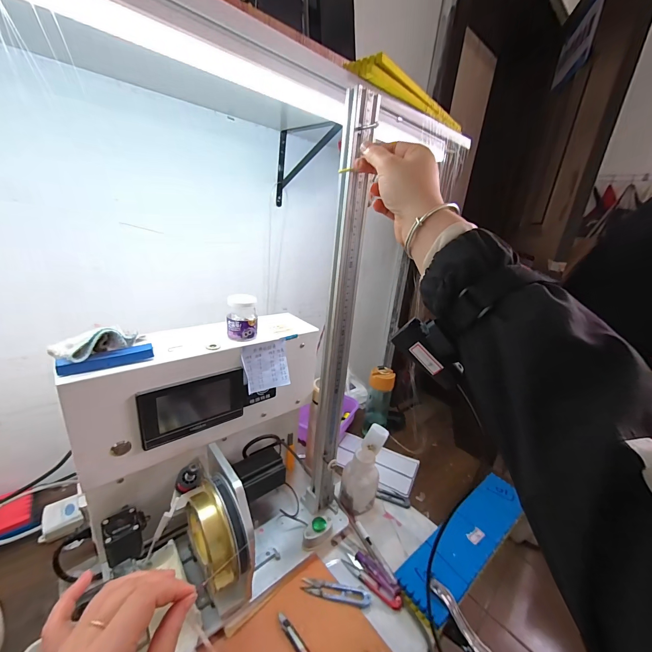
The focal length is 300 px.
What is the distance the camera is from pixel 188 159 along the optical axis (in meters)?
0.60

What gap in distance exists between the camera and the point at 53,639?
225mm

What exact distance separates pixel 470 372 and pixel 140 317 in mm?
628

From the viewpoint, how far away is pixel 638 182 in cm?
138.2

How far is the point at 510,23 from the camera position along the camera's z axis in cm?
143.2

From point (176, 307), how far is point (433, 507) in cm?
68.4

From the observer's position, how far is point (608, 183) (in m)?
1.44

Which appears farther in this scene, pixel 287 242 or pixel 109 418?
pixel 287 242

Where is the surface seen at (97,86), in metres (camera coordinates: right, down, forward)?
(-0.354, -0.372, 0.471)

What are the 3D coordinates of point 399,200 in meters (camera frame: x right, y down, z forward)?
(0.072, -0.123, 0.297)

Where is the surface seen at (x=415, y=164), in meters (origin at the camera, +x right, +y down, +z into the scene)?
(0.087, -0.158, 0.297)

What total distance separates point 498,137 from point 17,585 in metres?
2.35

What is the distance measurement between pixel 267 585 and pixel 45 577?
1.081 feet

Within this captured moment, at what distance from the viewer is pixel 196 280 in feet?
2.27

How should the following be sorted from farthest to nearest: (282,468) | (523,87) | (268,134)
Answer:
(523,87)
(268,134)
(282,468)

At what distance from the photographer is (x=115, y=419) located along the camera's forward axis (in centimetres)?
36.3

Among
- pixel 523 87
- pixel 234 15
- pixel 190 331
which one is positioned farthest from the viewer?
pixel 523 87

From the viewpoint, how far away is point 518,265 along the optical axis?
24.2 centimetres

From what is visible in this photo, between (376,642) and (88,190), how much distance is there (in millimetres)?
816

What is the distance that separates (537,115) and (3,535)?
2.21 m

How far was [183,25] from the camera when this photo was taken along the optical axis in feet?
1.01

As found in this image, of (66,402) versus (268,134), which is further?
(268,134)

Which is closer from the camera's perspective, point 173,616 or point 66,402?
point 173,616
